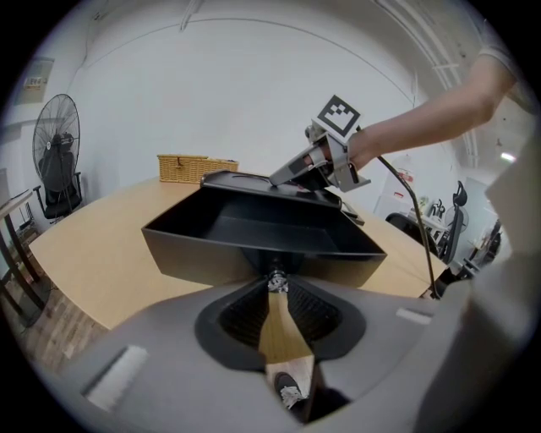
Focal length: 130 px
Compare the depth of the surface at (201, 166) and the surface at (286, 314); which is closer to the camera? the surface at (286, 314)
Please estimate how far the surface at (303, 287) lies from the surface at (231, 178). 8.8 inches
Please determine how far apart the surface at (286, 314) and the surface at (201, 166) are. 18.9 inches
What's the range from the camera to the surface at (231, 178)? 9.4 inches
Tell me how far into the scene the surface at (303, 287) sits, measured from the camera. 3.5 inches
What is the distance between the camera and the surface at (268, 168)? 37.3 inches
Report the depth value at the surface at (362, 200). 46.7 inches
